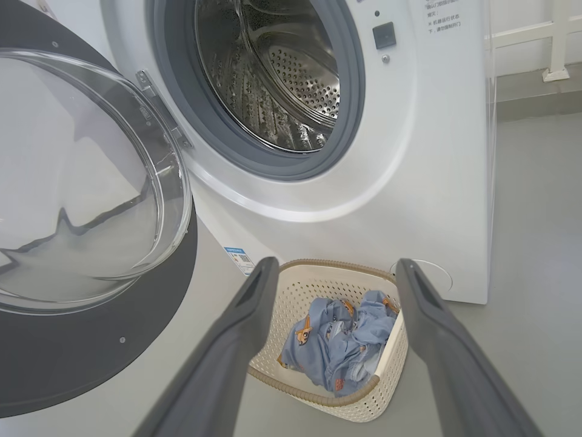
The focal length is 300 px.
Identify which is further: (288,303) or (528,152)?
(528,152)

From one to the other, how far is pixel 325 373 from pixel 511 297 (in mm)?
337

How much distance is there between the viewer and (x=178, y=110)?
497 millimetres

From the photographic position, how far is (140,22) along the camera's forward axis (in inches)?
16.52

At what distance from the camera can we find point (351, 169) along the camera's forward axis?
1.385 ft

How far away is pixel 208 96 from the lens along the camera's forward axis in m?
0.507

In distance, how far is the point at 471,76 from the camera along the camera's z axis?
10.11 inches

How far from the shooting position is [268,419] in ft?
1.610

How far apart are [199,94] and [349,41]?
27.9cm

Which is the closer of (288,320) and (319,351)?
(319,351)

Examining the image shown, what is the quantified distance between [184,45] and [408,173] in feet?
1.236

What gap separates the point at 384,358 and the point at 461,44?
0.334 m

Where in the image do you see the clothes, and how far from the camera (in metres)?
[334, 340], 0.434 metres

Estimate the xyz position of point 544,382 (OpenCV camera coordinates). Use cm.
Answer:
(34.3, 22.4, 35.7)

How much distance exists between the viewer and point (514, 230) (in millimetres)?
556

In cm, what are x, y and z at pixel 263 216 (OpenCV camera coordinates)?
(-5.1, -0.3, 56.3)

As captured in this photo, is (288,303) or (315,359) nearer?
(315,359)

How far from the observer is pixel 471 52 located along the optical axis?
0.803 ft
